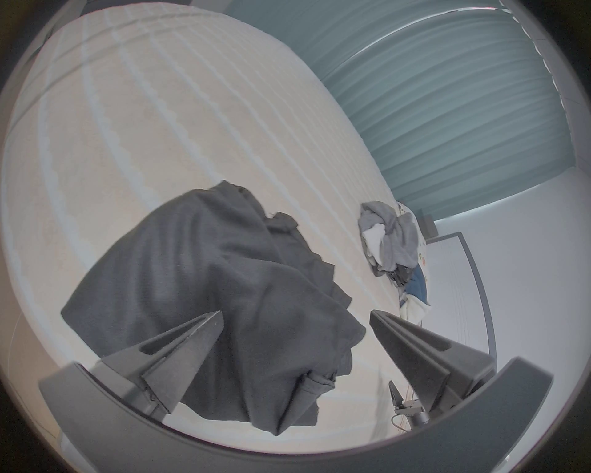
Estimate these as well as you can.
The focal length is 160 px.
Between point 174,115 and point 374,302, which is nearer the lens?
Point 174,115.
Camera distance of point 382,135? Give it in mm. No need to be exact.
~1128 mm.
So how far is point 209,341 from point 294,95? Give it in mm. No need to be exact.
~601 mm.
distance from camera to point 278,232? Give it in mm. No need to be exact.
~193 mm.
